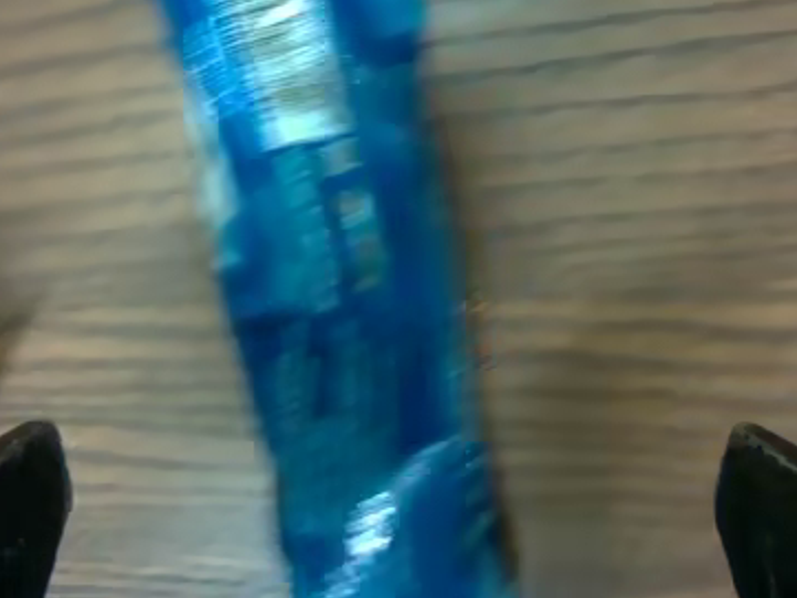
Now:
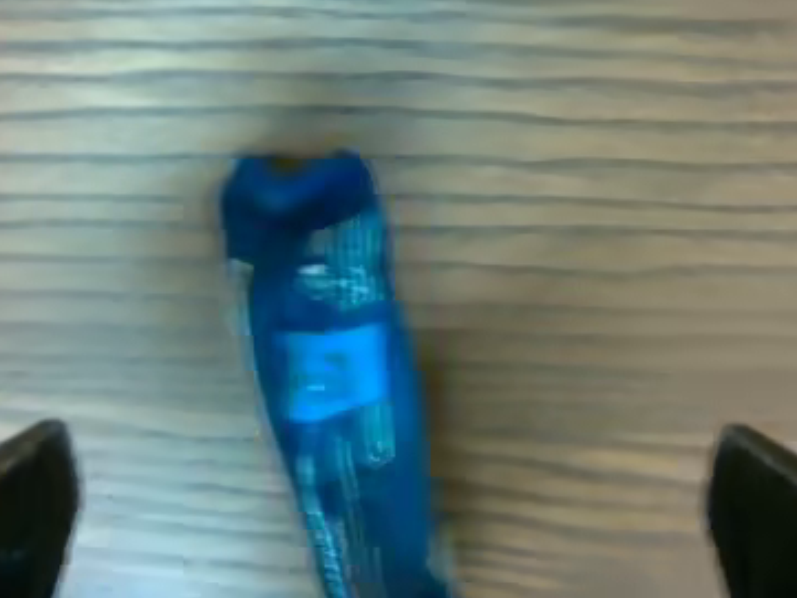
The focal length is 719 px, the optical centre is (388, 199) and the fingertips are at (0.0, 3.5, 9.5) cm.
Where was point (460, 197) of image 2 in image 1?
[549, 27]
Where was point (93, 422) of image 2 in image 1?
[185, 330]
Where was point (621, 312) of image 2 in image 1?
[766, 135]
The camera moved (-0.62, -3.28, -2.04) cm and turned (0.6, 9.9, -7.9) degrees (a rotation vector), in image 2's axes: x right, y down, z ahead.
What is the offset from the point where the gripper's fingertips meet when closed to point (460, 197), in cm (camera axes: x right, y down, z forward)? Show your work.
In image 1: (549, 27)
Lens distortion: small
With the camera's turn undone = (549, 27) rotated by (-0.6, -9.9, 7.9) degrees = (443, 54)
Parallax in y = 54 − 197 = -143 px
Pixels from centre = 54 − 199 = -145 px
Depth = (focal length × move down − pixels from centre × move ahead) / parallax = (719 × (-3.28) − (-145) × (-2.04)) / (-143) = (-2358.32 − 295.8) / (-143) = -2654.12 / (-143) = 18.6 cm
Right of the camera = (x − centre x) × depth / focal length = (460 − 388) × 18.6 / 719 = 1.9 cm
Down from the camera = (y − centre y) × depth / focal length = (197 − 199) × 18.6 / 719 = -0.1 cm
From the fingertips = (right, down, depth) − fingertips = (1.9, -0.1, 18.6) − (0.0, 3.5, 9.5) = (1.9, -3.6, 9.1) cm
Between the fingers? no
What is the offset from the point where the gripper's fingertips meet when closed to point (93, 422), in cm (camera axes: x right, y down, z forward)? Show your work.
In image 1: (185, 330)
Lens distortion: small
With the camera's turn undone = (185, 330) rotated by (-0.6, -9.9, 7.9) degrees = (24, 307)
Parallax in y = 307 − 422 = -115 px
Pixels from centre = 307 − 199 = 108 px
Depth = (focal length × move down − pixels from centre × move ahead) / parallax = (719 × (-3.28) − 108 × (-2.04)) / (-115) = (-2358.32 − (-220.32)) / (-115) = -2138 / (-115) = 18.6 cm
Right of the camera = (x − centre x) × depth / focal length = (93 − 388) × 18.6 / 719 = -7.6 cm
Down from the camera = (y − centre y) × depth / focal length = (422 − 199) × 18.6 / 719 = 5.8 cm
From the fingertips = (right, down, depth) − fingertips = (-7.6, 5.8, 18.6) − (0.0, 3.5, 9.5) = (-7.6, 2.3, 9.1) cm
Between the fingers? no
